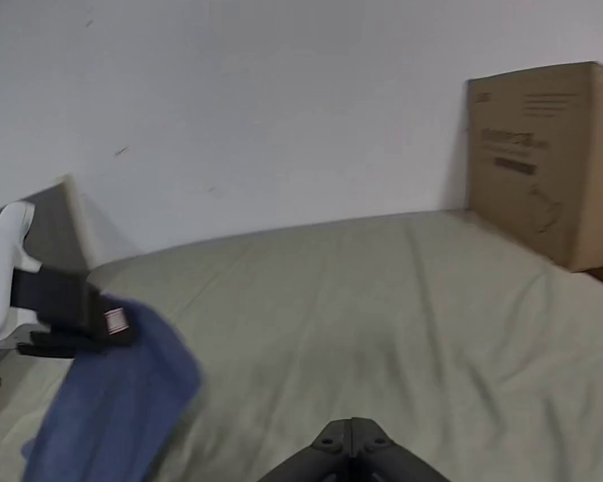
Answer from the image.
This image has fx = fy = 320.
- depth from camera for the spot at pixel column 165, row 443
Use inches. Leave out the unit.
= 13.2
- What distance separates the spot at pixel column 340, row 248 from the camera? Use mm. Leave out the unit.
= 875
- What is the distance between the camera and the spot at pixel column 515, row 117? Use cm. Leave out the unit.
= 75.5
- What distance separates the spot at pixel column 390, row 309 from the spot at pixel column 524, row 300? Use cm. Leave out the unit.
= 26.4
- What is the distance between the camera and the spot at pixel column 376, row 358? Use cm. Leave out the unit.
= 43.1
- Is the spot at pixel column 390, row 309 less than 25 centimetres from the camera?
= No
